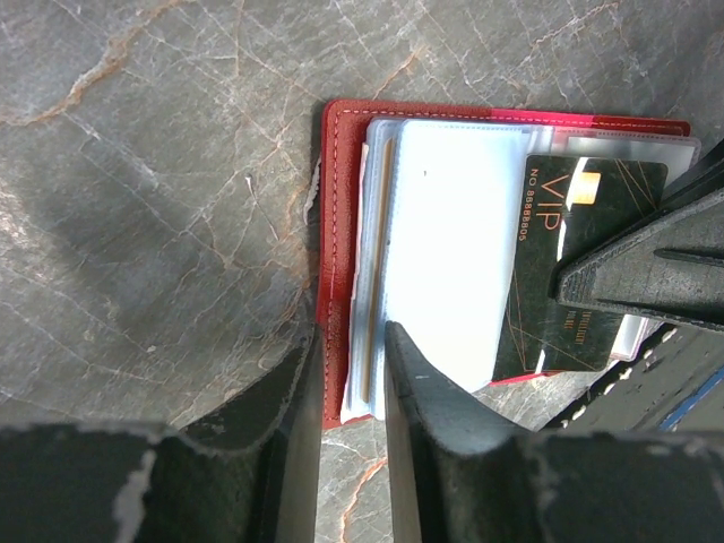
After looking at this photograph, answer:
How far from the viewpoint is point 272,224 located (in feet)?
0.445

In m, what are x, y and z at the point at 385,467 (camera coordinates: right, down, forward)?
(0.009, 0.075, 0.186)

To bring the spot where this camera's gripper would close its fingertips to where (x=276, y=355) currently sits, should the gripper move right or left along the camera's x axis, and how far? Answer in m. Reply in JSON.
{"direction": "left", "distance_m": 0.023}

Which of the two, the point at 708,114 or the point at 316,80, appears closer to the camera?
the point at 316,80

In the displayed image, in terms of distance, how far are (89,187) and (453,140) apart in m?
0.098

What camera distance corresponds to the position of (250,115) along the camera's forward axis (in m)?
0.124

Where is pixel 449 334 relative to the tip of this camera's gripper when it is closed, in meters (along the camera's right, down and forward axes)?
(0.033, 0.003, 0.020)

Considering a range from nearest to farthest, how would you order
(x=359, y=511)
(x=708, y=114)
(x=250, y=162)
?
(x=250, y=162)
(x=359, y=511)
(x=708, y=114)

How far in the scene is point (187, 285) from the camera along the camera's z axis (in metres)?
0.130

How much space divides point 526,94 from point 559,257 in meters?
0.058

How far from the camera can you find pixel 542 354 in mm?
188

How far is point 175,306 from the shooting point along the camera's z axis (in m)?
0.130

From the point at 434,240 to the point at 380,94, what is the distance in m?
0.046

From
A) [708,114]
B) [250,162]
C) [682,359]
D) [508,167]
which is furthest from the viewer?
[682,359]

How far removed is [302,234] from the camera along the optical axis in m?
0.141

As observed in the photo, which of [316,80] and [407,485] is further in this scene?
[316,80]

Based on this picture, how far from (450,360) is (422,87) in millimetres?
91

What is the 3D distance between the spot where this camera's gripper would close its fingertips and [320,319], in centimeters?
1.1

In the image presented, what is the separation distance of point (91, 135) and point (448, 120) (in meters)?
0.098

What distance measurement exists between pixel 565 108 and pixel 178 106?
12.9 cm

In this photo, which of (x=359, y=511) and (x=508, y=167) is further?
(x=359, y=511)

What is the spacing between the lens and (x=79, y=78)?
4.16 inches

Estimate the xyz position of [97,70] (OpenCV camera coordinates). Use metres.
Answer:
(-0.058, -0.044, 0.107)

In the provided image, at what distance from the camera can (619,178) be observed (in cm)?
17.1

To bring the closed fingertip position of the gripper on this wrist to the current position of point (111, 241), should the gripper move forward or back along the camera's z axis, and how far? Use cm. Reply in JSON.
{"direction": "back", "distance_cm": 3.1}

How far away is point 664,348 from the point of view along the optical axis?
25.4 centimetres

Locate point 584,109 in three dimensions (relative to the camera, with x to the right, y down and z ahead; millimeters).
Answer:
(80, -58, 176)
